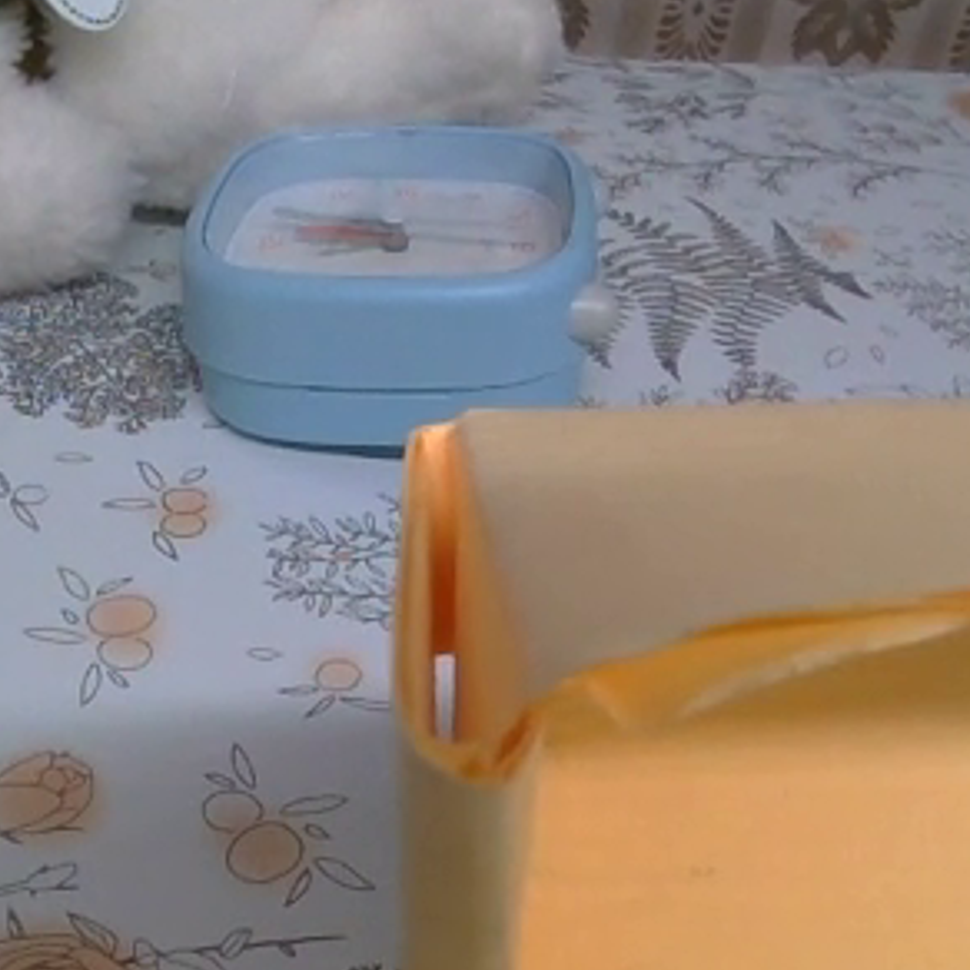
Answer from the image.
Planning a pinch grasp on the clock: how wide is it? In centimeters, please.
Roughly 8.6 cm
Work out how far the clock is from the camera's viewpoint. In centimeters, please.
Roughly 26.0 cm
